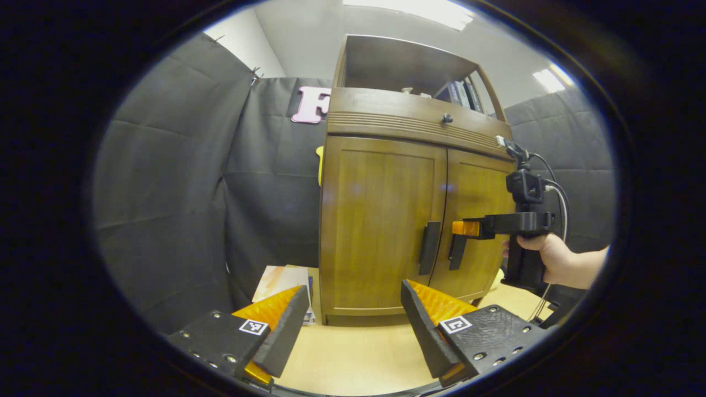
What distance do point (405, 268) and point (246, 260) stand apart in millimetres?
845

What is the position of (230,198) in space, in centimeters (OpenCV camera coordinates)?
(-63.4, -2.2, 77.0)

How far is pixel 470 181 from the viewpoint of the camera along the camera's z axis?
1.218 feet

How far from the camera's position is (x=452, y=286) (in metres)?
0.399

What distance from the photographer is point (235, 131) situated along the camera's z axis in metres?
0.787

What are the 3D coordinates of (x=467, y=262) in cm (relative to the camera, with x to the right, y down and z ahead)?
(32.7, 19.3, 39.2)

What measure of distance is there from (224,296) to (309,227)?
0.667m

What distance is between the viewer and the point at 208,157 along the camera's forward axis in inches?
24.03

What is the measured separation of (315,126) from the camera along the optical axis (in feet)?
2.994

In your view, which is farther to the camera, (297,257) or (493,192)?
(297,257)

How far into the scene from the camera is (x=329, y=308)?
41.5 centimetres

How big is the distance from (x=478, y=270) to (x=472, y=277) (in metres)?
0.029

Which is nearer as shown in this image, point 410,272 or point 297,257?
point 410,272

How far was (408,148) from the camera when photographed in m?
0.369

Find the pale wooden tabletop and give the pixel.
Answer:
(353, 358)

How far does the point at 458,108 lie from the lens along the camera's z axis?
35.3cm

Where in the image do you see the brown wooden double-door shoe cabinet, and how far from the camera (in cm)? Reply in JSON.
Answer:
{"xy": [408, 220], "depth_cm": 38.7}

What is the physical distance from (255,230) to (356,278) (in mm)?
680
